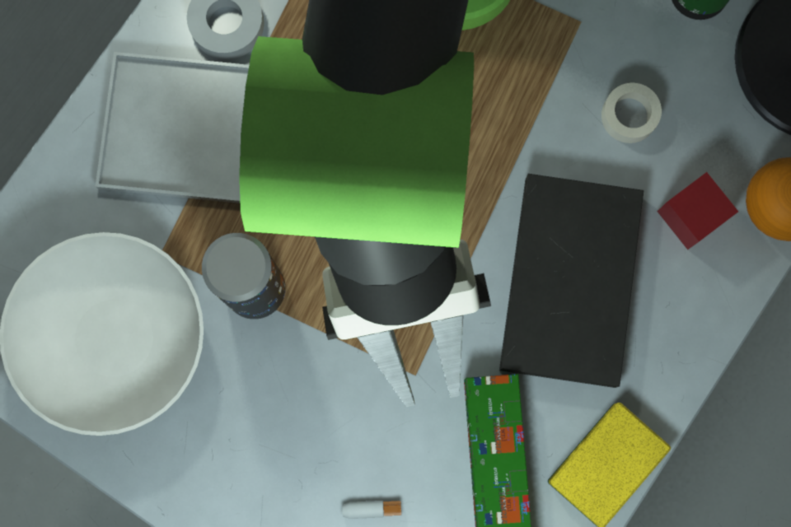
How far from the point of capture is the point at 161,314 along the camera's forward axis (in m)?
1.09

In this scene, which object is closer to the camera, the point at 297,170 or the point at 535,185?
the point at 297,170

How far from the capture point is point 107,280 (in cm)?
109.2

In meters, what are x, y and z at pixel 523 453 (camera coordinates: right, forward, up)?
(0.105, 1.041, -0.155)

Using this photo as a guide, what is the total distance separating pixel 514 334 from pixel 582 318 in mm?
59

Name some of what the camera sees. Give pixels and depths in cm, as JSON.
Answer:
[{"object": "box", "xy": [572, 281], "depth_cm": 107.4}, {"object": "sponge", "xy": [609, 464], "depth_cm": 105.1}]

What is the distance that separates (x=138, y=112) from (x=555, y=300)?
399 millimetres

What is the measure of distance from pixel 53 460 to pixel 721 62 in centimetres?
105.3

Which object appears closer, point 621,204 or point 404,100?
point 404,100

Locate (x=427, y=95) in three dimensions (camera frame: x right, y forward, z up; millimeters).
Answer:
(13, 516, 68)

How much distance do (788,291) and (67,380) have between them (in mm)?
1060

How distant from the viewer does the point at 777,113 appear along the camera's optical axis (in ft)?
3.63

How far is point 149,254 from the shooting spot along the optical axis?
106.9 centimetres

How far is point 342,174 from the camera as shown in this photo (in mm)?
516

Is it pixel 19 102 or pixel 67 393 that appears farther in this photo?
pixel 19 102

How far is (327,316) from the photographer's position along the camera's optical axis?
0.69 meters

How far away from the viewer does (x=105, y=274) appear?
1090 millimetres

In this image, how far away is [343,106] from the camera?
1.686 ft
